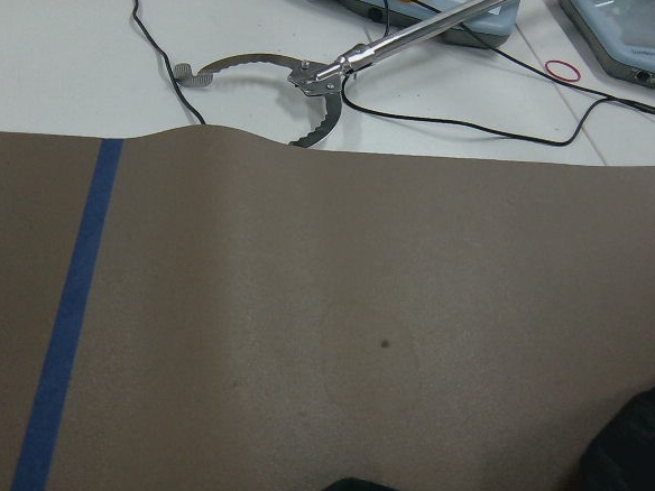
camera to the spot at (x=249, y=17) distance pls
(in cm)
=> 56.8 cm
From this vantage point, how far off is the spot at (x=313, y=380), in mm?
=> 193 mm
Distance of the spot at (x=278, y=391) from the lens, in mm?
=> 188 mm
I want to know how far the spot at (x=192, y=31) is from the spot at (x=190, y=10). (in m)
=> 0.043 m
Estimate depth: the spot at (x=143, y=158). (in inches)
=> 9.9 in
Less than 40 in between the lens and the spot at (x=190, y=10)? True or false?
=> true
